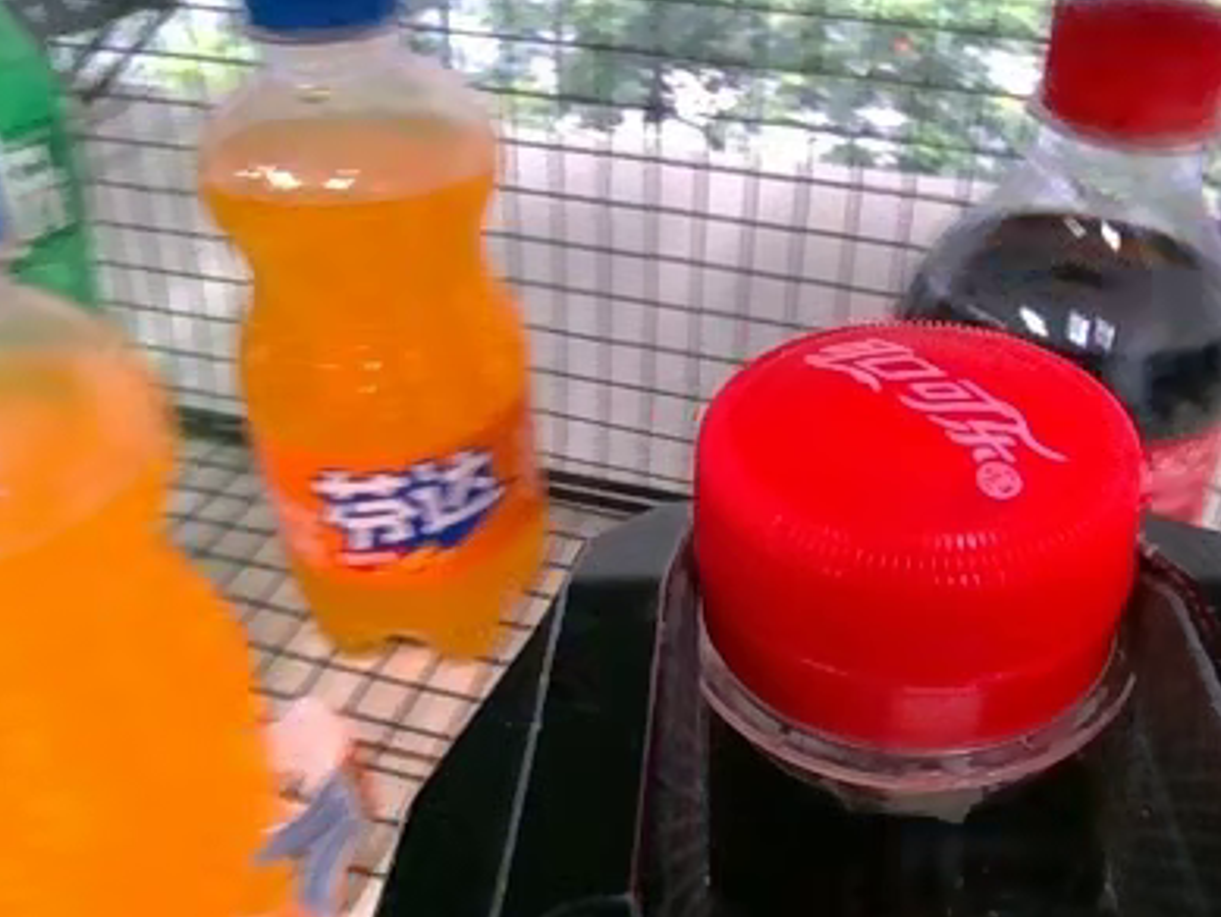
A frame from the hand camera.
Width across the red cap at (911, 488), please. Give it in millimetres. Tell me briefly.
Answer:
To fit around the red cap at (911, 488), the fingers should spread 28 mm.
